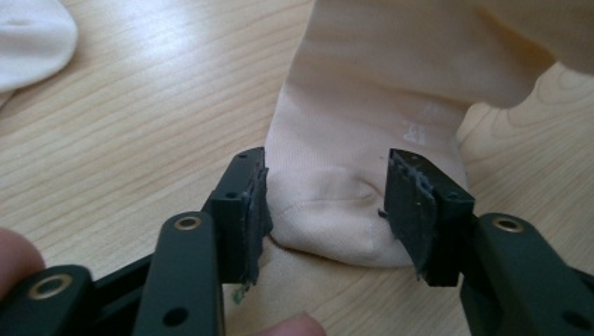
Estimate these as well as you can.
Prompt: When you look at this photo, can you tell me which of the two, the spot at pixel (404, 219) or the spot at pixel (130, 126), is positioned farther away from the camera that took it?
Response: The spot at pixel (130, 126).

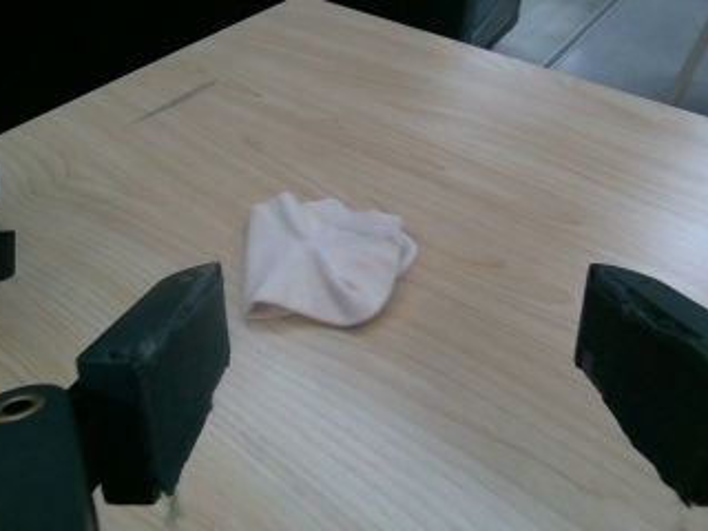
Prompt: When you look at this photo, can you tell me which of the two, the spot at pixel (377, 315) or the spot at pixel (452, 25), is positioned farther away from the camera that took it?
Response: The spot at pixel (452, 25).

